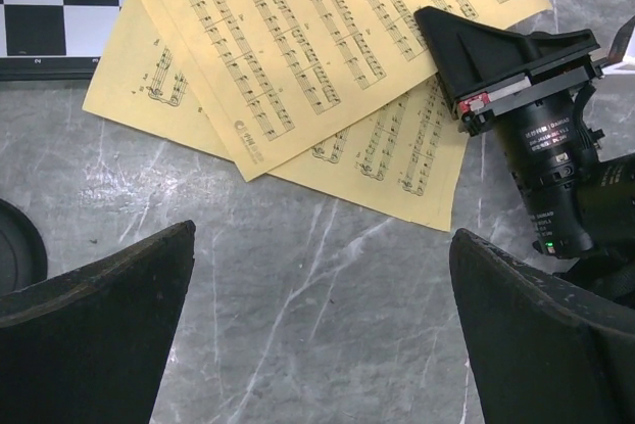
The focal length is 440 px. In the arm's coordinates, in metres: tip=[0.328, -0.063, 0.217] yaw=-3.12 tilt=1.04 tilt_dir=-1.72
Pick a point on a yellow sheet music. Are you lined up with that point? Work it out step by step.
Yellow sheet music: at (281, 9)
Spot straight below the gripper: (260, 235)
Offset right in the picture ≈ 0.007 m
Offset up in the picture ≈ 0.171 m
Picture right, in the arm's axes = (cos(yaw), sin(yaw)) = (cos(-3.12), sin(-3.12)) = (-1.000, -0.022)
Picture up, in the arm's axes = (-sin(yaw), cos(yaw)) = (0.022, -1.000)
Move = offset right × picture right + offset up × picture up = 0.007 × (-1.000, -0.022) + 0.171 × (0.022, -1.000) = (-0.003, -0.171) m
Goal = tip + move = (0.328, -0.063) + (-0.003, -0.171) = (0.325, -0.234) m
Distance to move = √((-0.003)² + (-0.171)²) = 0.171 m
Lined up (within 0.02 m)? 0.171 ≥ 0.02, so no
